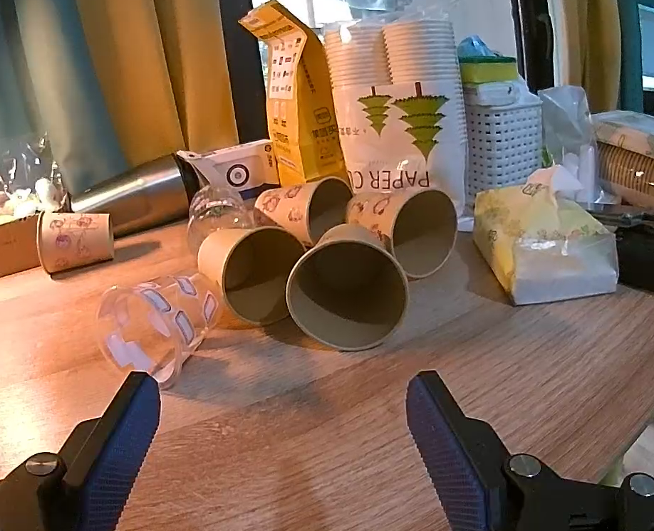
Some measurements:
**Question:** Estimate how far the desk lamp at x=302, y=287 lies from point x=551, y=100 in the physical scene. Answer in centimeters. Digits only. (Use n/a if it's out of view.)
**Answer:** n/a

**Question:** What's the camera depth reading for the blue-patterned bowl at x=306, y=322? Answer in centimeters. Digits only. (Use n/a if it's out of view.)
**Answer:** n/a

**Question:** Find the tissue pack. Give the pixel, then the depth in centimeters. (Use n/a if it's out of view.)
**Answer:** x=546, y=250, 28.7 centimetres

**Question:** How far does the toppled paper cups at x=347, y=293 lie from the point of view of this shot? Answer in centimeters. Digits only. (Use n/a if it's out of view.)
**Answer:** 32.9

**Question:** What distance separates point x=511, y=85 from the camera? Answer in centimeters. Digits only.
**Answer:** 40.8

**Question:** Estimate how far from the lens point x=111, y=418 is. Answer in centimeters. Digits only.
**Answer:** 8.9

